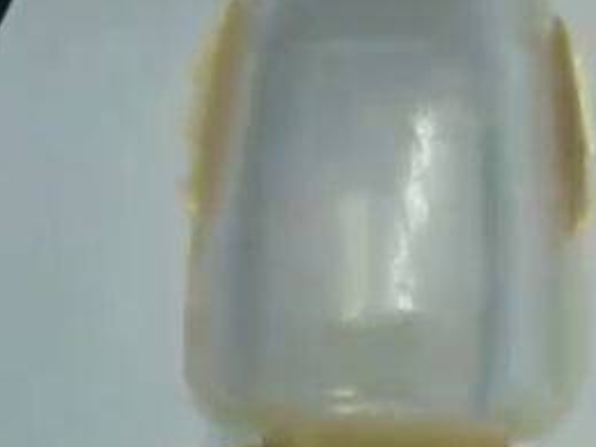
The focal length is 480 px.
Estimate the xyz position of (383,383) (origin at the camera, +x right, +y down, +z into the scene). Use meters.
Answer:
(0.028, 0.053, 0.154)

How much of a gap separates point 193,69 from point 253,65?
0.135 ft

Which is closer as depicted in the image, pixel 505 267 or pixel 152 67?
pixel 505 267

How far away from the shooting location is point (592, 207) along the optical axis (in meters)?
0.190

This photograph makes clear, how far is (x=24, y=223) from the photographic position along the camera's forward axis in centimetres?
21.4

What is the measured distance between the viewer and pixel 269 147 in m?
0.186

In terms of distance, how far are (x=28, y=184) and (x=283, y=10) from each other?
0.149 m

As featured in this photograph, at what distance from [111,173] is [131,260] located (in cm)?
4.3

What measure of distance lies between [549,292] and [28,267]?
0.231 m

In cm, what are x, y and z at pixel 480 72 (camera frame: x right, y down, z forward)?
(7.5, -6.5, 18.7)

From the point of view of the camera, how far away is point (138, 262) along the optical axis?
0.203m

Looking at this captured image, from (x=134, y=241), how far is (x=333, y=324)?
99 millimetres

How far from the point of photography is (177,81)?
22.4 centimetres

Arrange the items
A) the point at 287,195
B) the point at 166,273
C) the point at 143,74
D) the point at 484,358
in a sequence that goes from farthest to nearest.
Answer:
the point at 143,74 > the point at 166,273 > the point at 287,195 > the point at 484,358

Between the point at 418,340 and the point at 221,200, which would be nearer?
the point at 418,340

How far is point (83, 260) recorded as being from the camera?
206 mm

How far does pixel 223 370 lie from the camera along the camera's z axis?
0.175m

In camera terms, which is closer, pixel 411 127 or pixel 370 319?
pixel 370 319

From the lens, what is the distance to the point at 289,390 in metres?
0.159

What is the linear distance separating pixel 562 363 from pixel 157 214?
7.17 inches

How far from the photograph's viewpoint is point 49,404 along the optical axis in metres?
0.191

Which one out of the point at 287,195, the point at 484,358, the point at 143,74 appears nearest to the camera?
the point at 484,358

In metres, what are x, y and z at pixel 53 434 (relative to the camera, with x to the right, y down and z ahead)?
(-0.116, 0.093, 0.188)
